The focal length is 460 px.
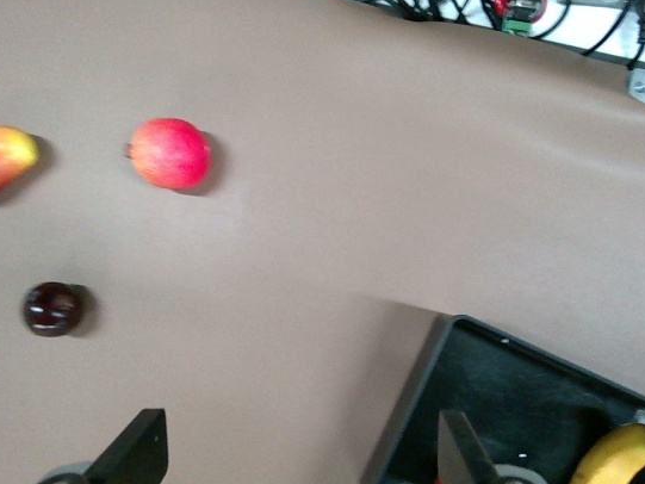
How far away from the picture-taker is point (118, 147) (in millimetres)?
543

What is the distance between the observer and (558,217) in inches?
19.73

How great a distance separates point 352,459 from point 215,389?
0.572 ft

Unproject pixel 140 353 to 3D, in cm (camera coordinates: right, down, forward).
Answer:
(-21.1, 12.9, 53.1)

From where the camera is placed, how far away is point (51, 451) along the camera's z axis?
535 millimetres

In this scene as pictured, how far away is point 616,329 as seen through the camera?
19.36 inches

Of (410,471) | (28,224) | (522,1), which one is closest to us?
(522,1)

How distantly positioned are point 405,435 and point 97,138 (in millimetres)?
490

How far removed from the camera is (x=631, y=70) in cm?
49.8

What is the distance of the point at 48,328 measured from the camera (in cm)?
48.9

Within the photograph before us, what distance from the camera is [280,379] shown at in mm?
518

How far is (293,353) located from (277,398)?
0.055 metres

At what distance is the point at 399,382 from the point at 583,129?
34.4 centimetres

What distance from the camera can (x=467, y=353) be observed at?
50.1cm

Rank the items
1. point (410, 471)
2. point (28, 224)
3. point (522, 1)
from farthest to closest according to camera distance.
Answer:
point (28, 224) > point (410, 471) > point (522, 1)

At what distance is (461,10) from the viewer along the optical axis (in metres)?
0.513

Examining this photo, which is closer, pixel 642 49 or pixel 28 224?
pixel 642 49

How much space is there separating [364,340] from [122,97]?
395mm

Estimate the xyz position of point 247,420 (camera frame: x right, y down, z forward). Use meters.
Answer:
(-0.085, 0.203, 0.519)

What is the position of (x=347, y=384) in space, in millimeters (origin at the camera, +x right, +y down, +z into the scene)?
(28, 160, 512)

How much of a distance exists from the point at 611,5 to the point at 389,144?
276mm

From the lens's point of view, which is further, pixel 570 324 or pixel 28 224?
pixel 28 224

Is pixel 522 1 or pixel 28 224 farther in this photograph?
pixel 28 224
